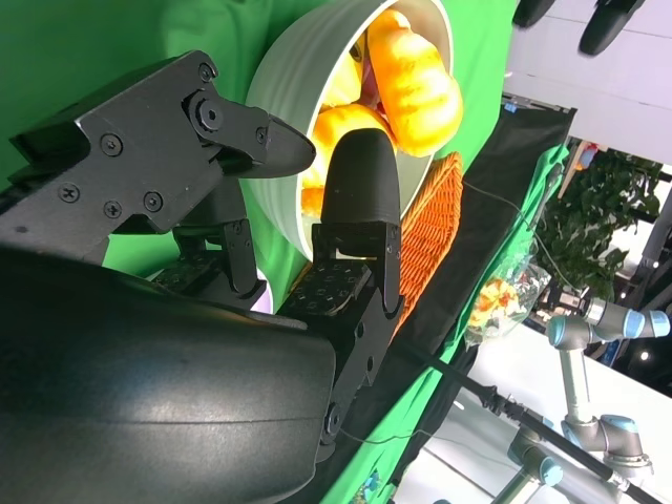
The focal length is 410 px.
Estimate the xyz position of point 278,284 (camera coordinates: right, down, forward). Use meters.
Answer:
(-0.063, 0.034, 0.418)

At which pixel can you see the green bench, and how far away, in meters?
(95,54), 0.200 meters

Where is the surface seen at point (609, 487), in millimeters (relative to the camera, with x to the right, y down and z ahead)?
(876, 772, 1315)

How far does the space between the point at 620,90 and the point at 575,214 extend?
181.3 cm

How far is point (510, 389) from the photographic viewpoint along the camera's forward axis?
169.3cm

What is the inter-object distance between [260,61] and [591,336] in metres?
1.441

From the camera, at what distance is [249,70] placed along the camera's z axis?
27.0 centimetres

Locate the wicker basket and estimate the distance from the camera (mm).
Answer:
[429,237], 569 mm

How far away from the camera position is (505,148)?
1.093 metres

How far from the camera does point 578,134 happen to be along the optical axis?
2414 millimetres

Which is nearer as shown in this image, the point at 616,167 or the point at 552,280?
the point at 552,280

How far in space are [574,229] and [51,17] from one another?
4124 millimetres

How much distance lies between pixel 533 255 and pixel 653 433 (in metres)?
1.054

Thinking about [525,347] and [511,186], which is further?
[525,347]

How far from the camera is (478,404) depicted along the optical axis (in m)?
1.491

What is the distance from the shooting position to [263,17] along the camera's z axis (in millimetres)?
262

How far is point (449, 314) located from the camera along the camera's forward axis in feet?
3.074

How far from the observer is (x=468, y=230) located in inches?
39.92

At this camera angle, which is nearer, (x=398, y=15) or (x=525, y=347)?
(x=398, y=15)
